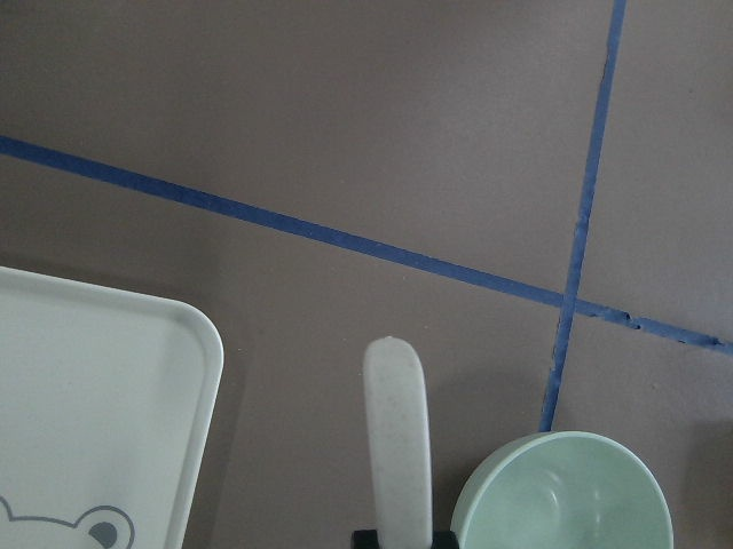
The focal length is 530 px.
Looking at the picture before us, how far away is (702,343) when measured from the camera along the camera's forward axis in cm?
39.5

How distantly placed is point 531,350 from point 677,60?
0.256 metres

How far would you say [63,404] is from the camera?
0.289m

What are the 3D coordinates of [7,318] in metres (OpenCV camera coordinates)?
(-0.194, 0.022, 0.286)

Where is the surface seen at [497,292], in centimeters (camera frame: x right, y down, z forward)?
(8.8, 1.0, 35.8)

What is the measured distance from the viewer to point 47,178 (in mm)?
298

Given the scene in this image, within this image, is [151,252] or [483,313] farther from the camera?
[483,313]

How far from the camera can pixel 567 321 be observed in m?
0.370

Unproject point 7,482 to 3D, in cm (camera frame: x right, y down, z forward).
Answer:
(-19.0, 10.8, 27.9)

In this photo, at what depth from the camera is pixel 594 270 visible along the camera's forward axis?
0.378 m

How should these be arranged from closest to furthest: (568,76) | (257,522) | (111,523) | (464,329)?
(111,523) → (257,522) → (464,329) → (568,76)

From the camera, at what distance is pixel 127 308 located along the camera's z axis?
30.0 centimetres

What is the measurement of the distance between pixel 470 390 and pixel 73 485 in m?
0.237

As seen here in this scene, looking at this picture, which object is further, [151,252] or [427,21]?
[427,21]

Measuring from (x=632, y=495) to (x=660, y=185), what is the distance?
22.2cm

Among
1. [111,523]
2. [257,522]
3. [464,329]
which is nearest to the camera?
[111,523]

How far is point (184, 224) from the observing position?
0.314 m

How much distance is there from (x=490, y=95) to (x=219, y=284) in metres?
0.222

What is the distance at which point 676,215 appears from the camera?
39.8cm

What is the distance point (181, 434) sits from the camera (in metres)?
0.302

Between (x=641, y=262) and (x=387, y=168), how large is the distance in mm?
200

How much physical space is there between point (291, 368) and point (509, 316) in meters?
0.149

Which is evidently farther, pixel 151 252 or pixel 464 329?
pixel 464 329
